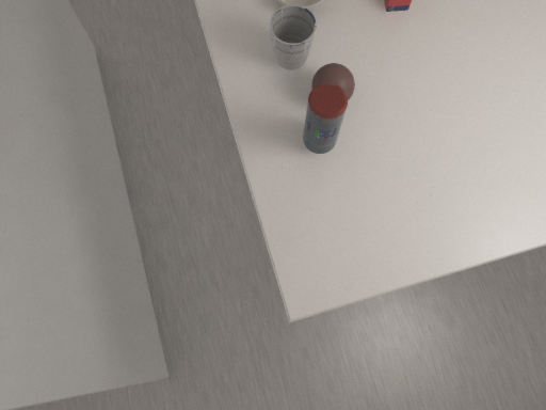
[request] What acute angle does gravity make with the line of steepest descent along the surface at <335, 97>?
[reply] About 90°
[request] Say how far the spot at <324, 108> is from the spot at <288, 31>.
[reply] About 223mm
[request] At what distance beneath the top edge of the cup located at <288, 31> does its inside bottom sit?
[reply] About 79mm
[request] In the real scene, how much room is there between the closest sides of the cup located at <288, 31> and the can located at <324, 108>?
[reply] About 94mm
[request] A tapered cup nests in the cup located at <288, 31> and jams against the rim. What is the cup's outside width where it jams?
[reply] About 65mm
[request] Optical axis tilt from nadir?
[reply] About 16°
